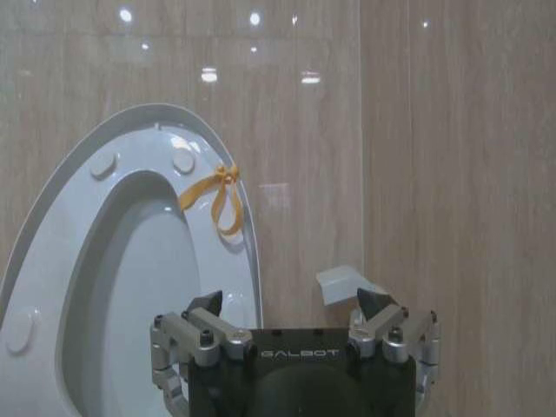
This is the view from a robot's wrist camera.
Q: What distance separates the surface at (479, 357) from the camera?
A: 0.36 m
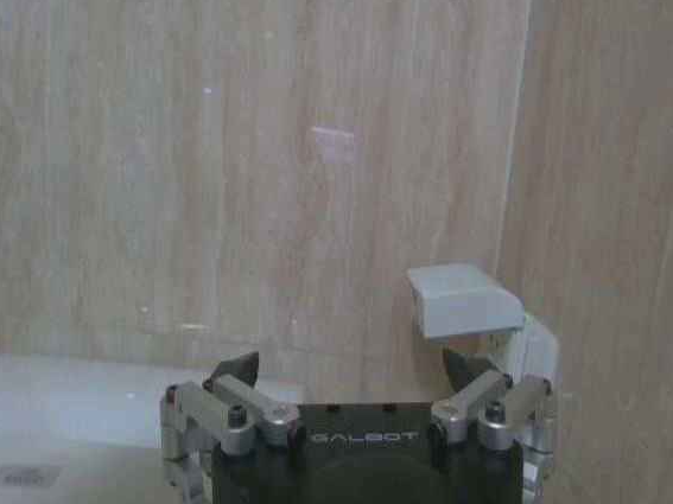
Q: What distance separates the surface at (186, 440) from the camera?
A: 0.15 m
